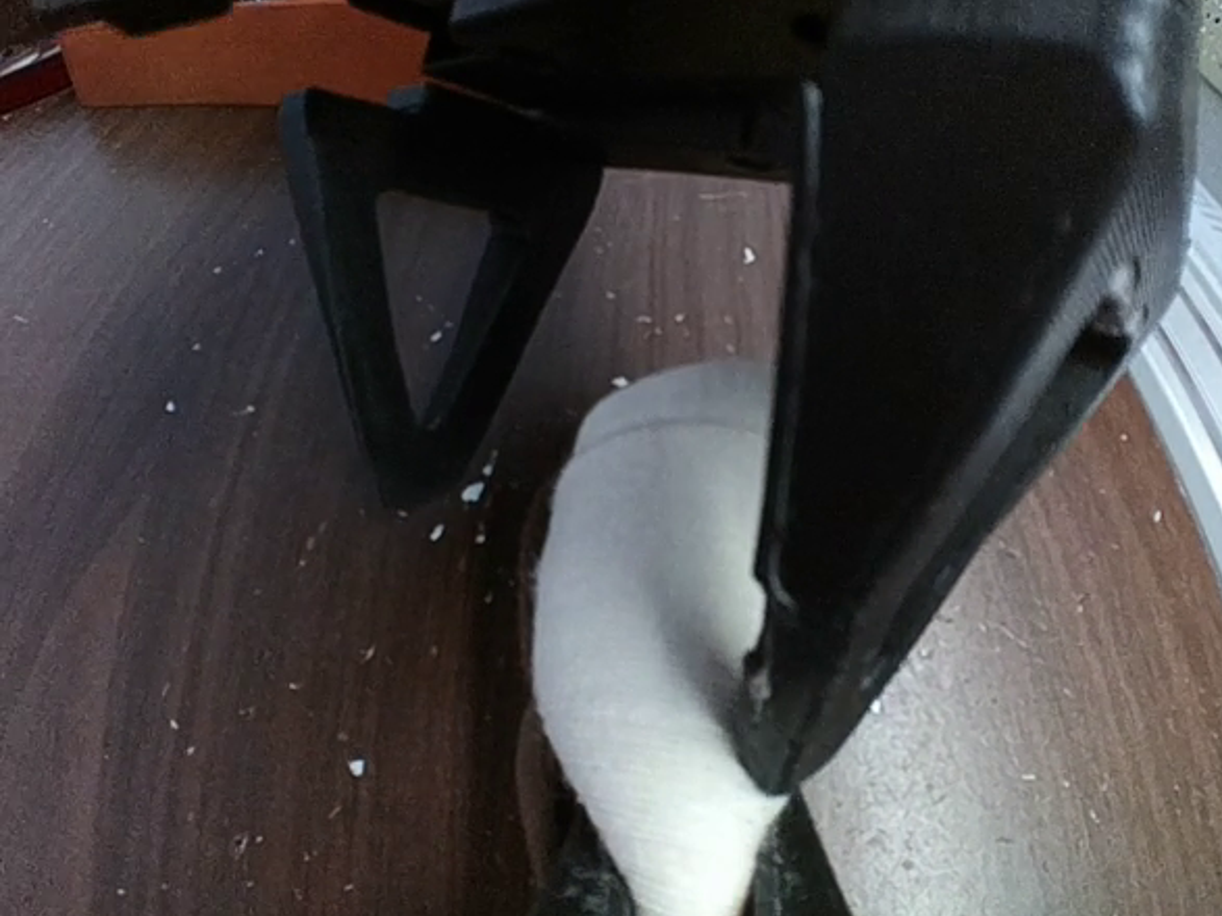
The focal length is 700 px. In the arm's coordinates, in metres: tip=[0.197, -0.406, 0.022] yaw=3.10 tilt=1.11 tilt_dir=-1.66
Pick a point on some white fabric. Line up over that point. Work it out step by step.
White fabric: pixel (650, 598)
Spot straight below the gripper: (691, 800)
Gap right in the image: about -0.008 m
Gap up in the image: about 0.020 m
Image right, in the arm's axes = (cos(yaw), sin(yaw)) = (cos(3.10), sin(3.10)) = (-0.999, 0.042)
Image up, in the arm's axes = (-sin(yaw), cos(yaw)) = (-0.042, -0.999)
Move = gap right * image right + gap up * image up = -0.008 * (-0.999, 0.042) + 0.020 * (-0.042, -0.999) = (0.007, -0.020) m
New position = tip + move = (0.197, -0.406) + (0.007, -0.020) = (0.204, -0.426) m
Length of the move = sqrt(0.007^2 + (-0.020)^2) = 0.021 m
Lined up before the move (within 0.02 m)? 0.021 >= 0.02, so no
